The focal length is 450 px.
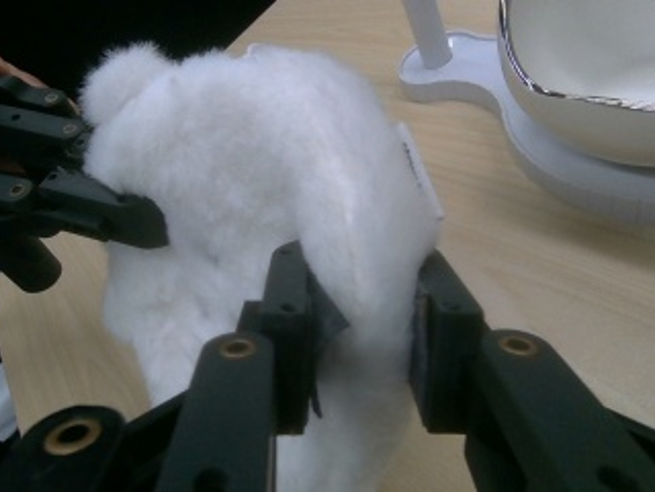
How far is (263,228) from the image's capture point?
0.407 feet

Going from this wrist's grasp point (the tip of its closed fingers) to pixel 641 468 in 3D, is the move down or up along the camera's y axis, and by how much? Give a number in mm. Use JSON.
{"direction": "down", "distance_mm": 17}

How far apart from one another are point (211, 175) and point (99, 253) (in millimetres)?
305

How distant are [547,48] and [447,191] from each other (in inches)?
3.43

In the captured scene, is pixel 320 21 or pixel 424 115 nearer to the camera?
pixel 424 115

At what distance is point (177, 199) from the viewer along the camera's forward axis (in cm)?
14.5

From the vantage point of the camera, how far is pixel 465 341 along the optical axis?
3.01 inches

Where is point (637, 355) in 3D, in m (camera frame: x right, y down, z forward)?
(0.118, 0.042, 0.172)

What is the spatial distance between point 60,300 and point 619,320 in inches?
15.58

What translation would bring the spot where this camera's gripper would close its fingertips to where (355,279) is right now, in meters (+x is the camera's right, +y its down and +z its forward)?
(0.000, 0.000, -0.024)

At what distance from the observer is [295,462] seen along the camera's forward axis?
110 millimetres

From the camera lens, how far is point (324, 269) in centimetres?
9.1

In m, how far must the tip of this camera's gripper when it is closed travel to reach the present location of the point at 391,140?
0.035

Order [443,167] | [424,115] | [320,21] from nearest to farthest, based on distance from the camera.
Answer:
[443,167] → [424,115] → [320,21]

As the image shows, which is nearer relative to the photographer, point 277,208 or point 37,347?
point 277,208

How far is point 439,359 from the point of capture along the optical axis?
0.255ft

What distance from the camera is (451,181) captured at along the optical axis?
10.38 inches

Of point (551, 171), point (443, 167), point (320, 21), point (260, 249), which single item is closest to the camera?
point (260, 249)

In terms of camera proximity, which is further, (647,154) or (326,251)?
(647,154)

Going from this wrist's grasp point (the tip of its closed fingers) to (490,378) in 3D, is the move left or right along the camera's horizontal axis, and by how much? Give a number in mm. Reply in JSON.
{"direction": "right", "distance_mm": 19}

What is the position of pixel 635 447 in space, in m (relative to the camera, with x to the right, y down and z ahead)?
(0.034, 0.022, 0.050)

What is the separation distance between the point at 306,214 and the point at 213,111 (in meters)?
0.055

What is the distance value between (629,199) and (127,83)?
20.9 cm

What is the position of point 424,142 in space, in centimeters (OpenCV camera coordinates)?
(6.3, -6.8, 29.3)

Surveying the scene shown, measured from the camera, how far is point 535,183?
23.7cm

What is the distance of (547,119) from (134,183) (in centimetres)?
16.5

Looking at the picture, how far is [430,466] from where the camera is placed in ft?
0.592
